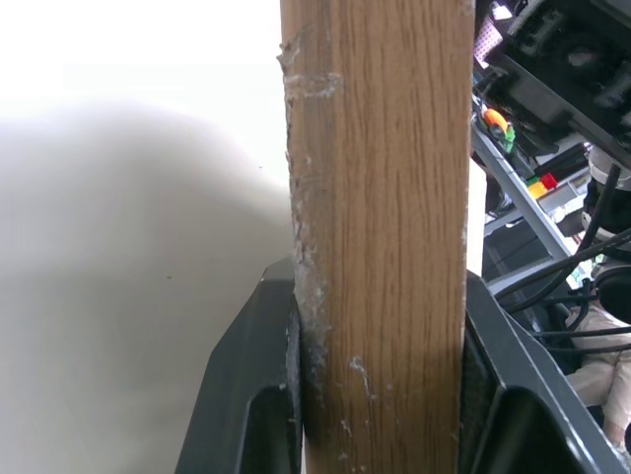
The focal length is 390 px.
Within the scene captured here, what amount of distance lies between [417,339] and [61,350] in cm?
8.4

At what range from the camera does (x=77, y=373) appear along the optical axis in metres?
0.092

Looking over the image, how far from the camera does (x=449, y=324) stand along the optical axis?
0.060 m

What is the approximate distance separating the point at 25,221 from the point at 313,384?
88mm

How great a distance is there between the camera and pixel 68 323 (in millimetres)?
96

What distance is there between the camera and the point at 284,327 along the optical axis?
6.1cm

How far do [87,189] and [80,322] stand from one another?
0.130 feet

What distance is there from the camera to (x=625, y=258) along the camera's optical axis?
28.5cm

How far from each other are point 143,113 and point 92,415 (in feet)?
0.320

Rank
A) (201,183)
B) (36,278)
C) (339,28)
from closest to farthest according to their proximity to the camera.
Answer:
(339,28), (36,278), (201,183)

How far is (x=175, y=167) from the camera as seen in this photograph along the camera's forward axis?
135mm

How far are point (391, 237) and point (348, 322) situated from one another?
0.015m

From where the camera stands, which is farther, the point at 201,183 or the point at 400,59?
the point at 201,183

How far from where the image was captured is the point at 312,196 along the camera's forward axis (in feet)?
0.195

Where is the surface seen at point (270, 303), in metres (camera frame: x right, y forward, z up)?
(-0.008, 0.066, -0.011)

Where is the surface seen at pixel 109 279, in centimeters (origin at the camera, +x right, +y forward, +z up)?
(-5.7, 10.7, -1.1)

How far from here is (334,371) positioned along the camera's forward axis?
0.061 m

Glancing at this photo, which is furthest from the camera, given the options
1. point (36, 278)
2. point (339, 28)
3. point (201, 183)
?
point (201, 183)

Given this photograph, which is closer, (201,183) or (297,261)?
(297,261)

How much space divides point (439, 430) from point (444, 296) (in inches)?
0.87

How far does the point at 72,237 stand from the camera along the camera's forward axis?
0.345 feet

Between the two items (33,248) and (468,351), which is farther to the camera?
(33,248)

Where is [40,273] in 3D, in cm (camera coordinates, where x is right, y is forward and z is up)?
(-6.9, 9.7, -0.9)
